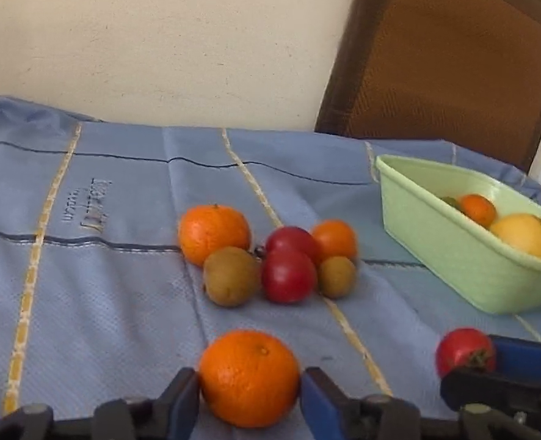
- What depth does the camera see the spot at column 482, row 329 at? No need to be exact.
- 27 cm.
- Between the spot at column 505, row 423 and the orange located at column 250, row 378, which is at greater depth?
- The orange located at column 250, row 378.
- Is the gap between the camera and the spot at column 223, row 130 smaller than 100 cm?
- Yes.
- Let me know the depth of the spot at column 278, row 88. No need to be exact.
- 52 cm.
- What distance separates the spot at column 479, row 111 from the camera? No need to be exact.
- 59 cm.
